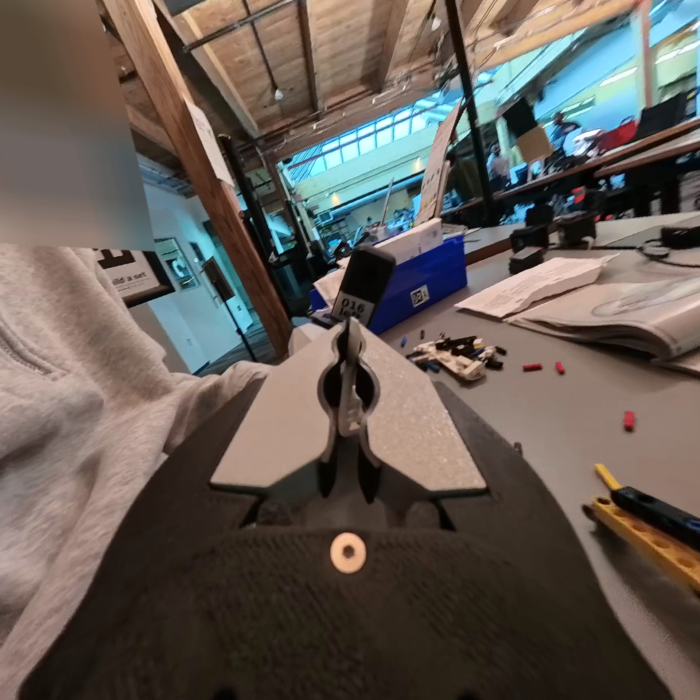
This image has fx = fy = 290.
**Question:** What's the camera's distance to the surface at <302, 289>?
a: 2.39 metres b: 1.10 metres
**Answer:** a

**Question:** Hey, which is nearer the camera, the surface at <24, 467> or the surface at <670, 8>?
a: the surface at <24, 467> b: the surface at <670, 8>
**Answer:** a

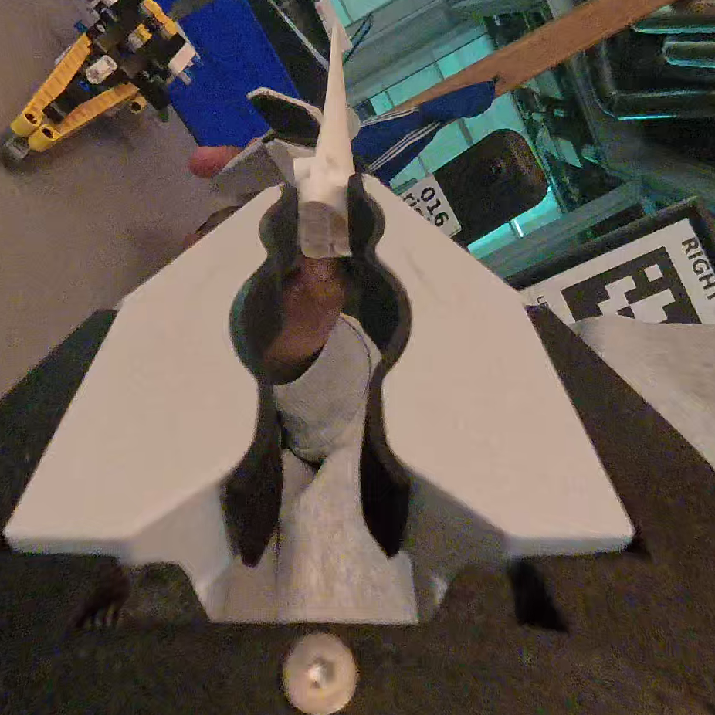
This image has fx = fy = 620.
**Question:** What's the camera's distance to the surface at <174, 205>?
a: 0.19 metres b: 0.89 metres c: 0.41 metres
**Answer:** c

**Question:** Hey, which is nearer the camera, the surface at <589, 208> or the surface at <469, 232>?
a: the surface at <469, 232> b: the surface at <589, 208>
**Answer:** a

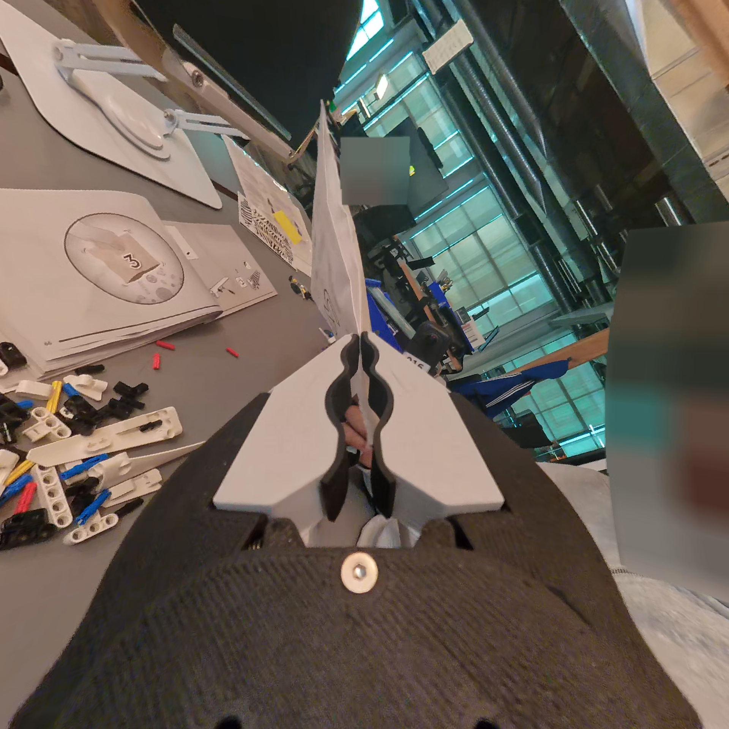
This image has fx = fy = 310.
**Question:** What's the camera's distance to the surface at <638, 82>?
a: 1.17 metres b: 2.03 metres c: 3.52 metres d: 6.12 metres
**Answer:** b

**Question:** Hey, which is nearer the camera, the surface at <117, 414> or the surface at <546, 439>?
a: the surface at <117, 414> b: the surface at <546, 439>
**Answer:** a

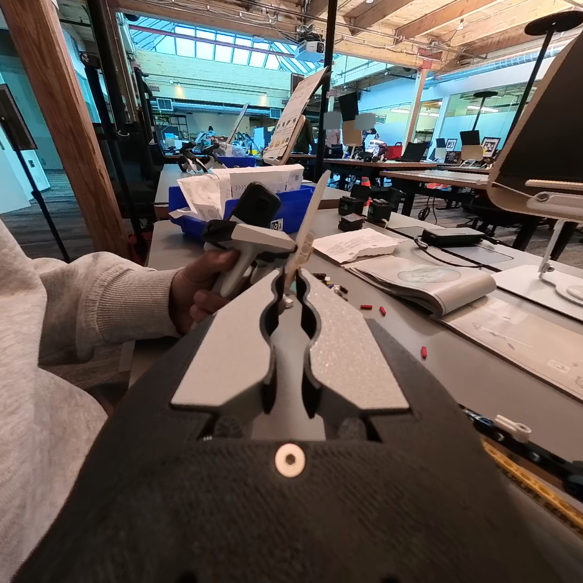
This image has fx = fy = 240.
**Question:** What's the camera's distance to the surface at <568, 145>?
a: 0.30 metres b: 0.43 metres
**Answer:** a

**Question:** Hey, which is nearer the camera, the surface at <187, 7> or the surface at <23, 369>?
a: the surface at <23, 369> b: the surface at <187, 7>
**Answer:** a

